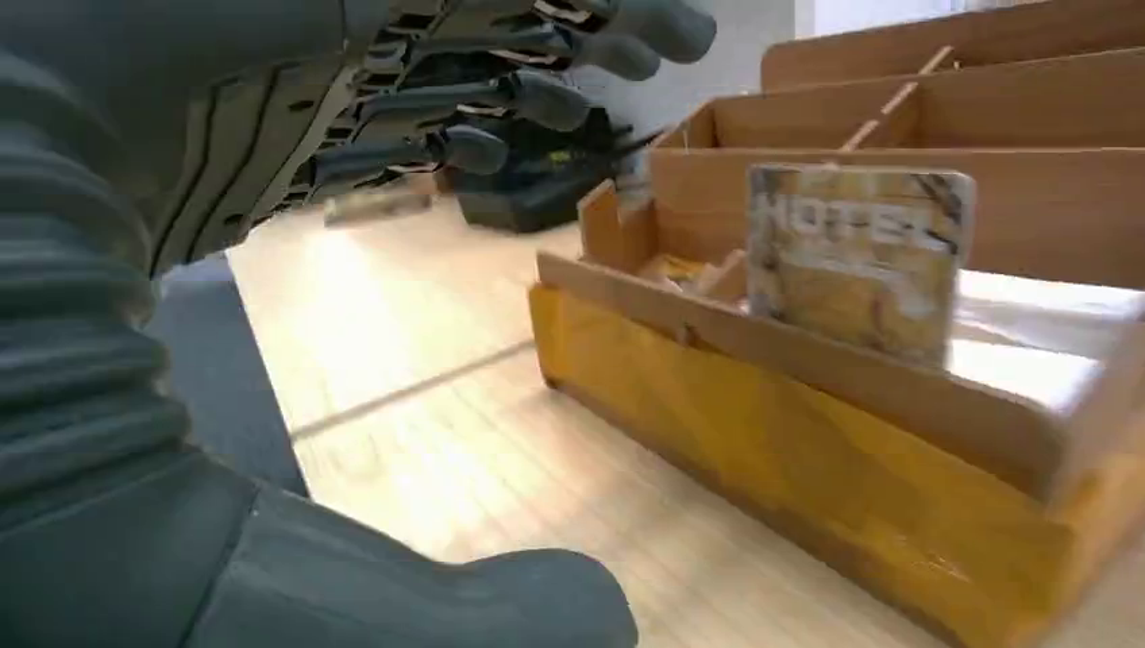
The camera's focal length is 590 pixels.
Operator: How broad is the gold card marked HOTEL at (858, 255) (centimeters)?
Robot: 5.2 centimeters
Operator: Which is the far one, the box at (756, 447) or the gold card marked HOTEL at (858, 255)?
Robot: The box
